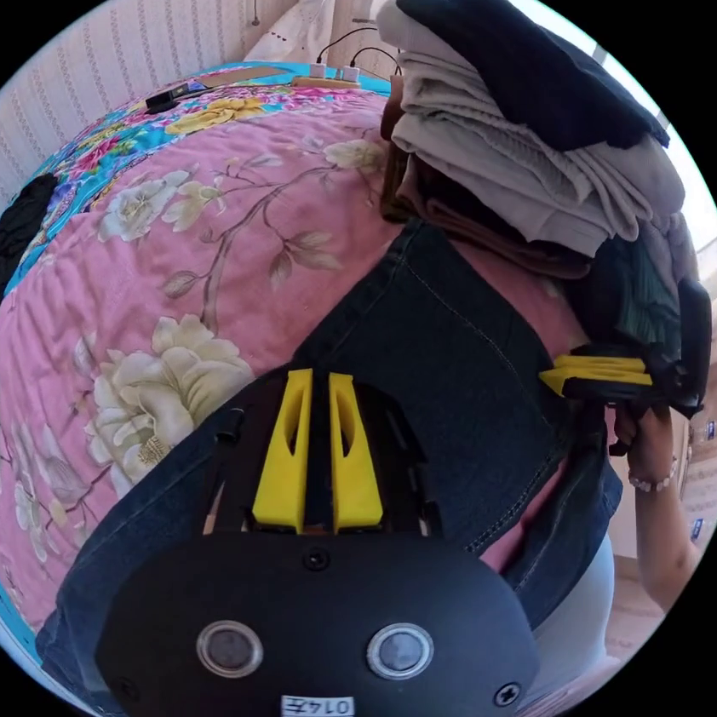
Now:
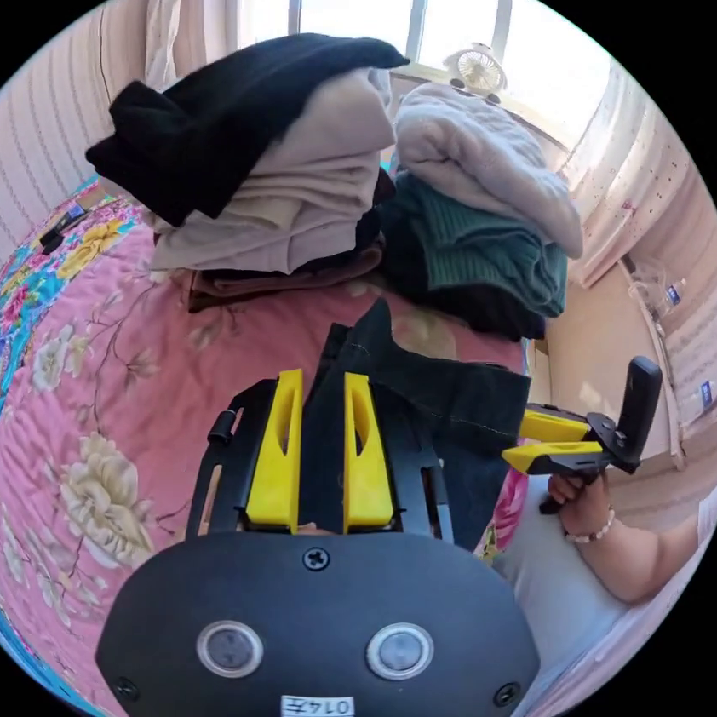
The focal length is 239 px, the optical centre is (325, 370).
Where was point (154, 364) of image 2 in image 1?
[333, 257]
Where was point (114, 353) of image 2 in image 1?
[263, 219]
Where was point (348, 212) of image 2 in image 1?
[614, 228]
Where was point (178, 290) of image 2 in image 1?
[365, 187]
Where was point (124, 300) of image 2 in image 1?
[285, 166]
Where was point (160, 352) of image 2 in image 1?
[346, 244]
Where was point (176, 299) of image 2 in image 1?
[364, 195]
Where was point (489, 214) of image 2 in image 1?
out of view
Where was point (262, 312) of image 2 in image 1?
[474, 263]
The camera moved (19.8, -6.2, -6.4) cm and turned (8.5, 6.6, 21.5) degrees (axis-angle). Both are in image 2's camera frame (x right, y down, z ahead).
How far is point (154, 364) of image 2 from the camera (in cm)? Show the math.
Match in image 1: (333, 257)
Lens distortion: too large to triangulate
Estimated depth ≈ 30.4 cm
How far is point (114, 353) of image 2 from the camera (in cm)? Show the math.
Match in image 1: (263, 219)
Lens distortion: too large to triangulate
Estimated depth ≈ 30.0 cm
